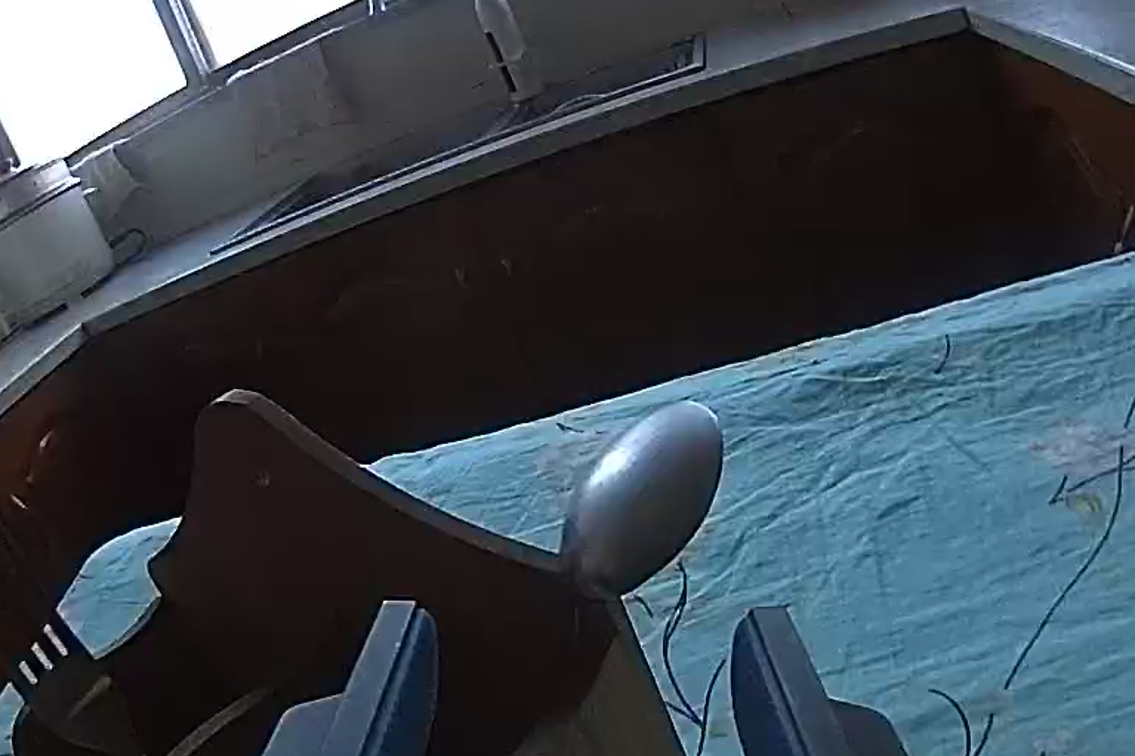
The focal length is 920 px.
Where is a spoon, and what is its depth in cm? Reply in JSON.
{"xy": [641, 500], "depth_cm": 14.7}
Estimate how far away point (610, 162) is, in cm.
114.3
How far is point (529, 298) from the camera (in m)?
1.248
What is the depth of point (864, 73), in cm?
103.5
